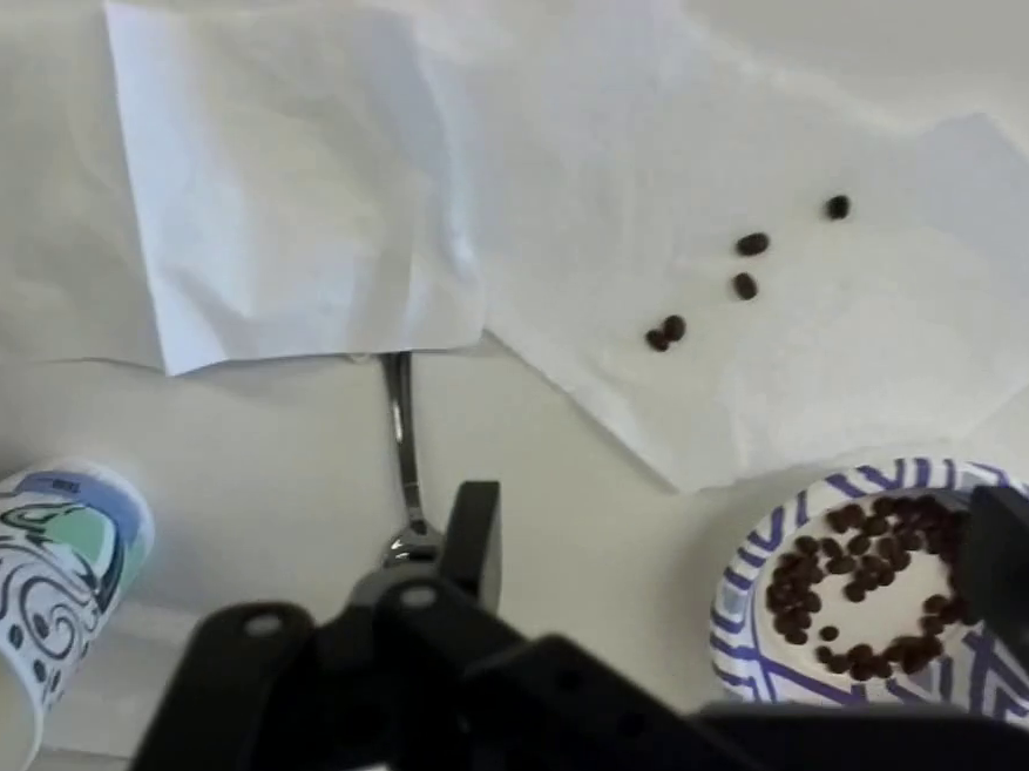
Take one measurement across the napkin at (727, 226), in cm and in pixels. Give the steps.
Physical size ≈ 20.2 cm
Endpoints: (475, 279), (1027, 163)
Apparent size = √((1027 − 475)² + (279 − 163)²) = 564 px
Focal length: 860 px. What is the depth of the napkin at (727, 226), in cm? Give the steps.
Depth = focal length × physical size ÷ apparent size = 860 × 20.2 ÷ 564 = 30.8 cm
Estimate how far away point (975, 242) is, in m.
0.316
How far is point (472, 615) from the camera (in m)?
0.112
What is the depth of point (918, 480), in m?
0.320
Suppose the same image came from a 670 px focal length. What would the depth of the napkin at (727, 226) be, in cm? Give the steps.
Depth = focal length × physical size ÷ apparent size = 670 × 20.2 ÷ 564 = 24.0 cm
